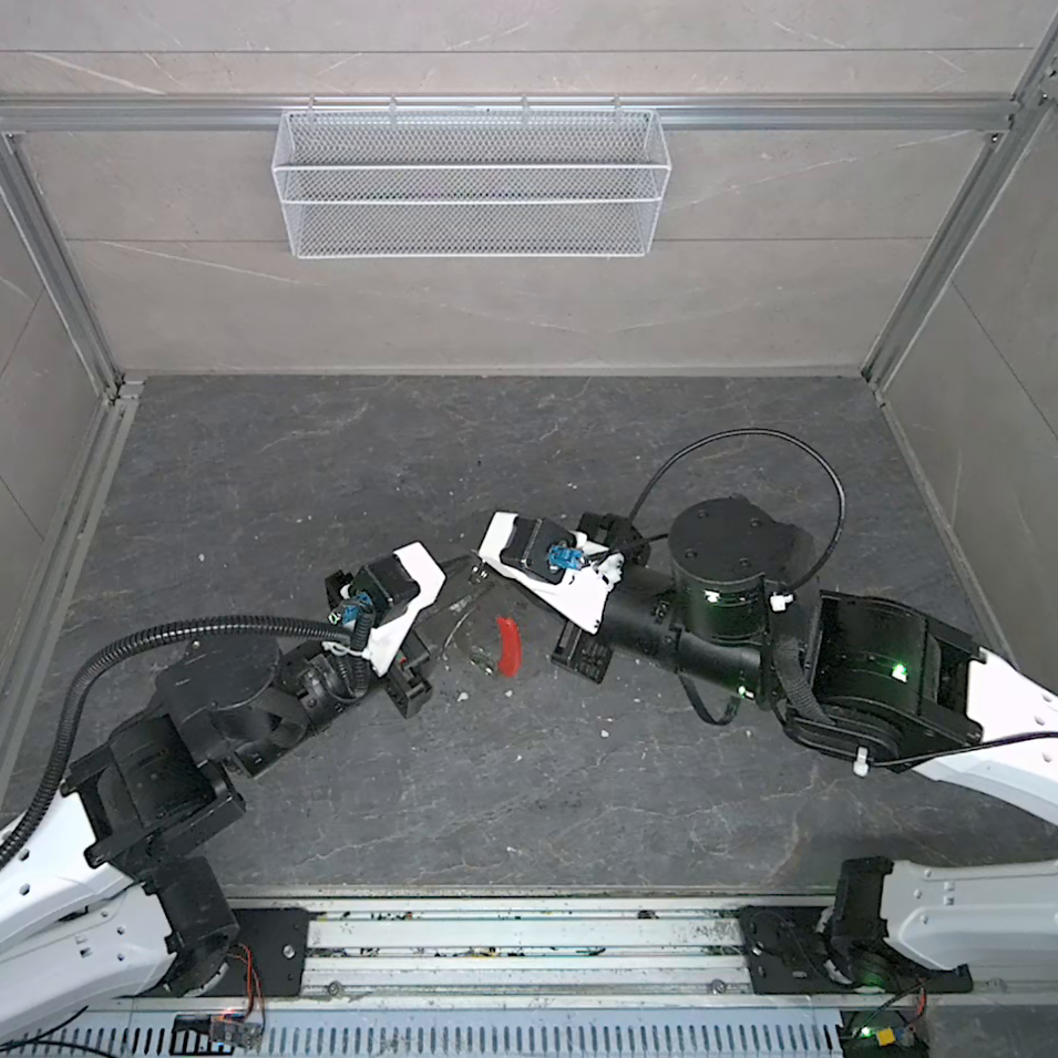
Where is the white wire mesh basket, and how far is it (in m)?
(388, 202), 0.948 m
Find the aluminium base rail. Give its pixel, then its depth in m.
(529, 972), 0.745 m
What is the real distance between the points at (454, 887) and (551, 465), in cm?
54.2
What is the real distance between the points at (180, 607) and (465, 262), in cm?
58.1
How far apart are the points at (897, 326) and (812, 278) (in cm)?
16.8
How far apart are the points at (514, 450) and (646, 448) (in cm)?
18.5
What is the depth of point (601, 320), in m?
1.19
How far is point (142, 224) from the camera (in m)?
1.06
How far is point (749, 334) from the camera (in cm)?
121.3
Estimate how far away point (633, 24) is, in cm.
86.7
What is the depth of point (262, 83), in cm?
91.3
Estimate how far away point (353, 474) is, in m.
1.11
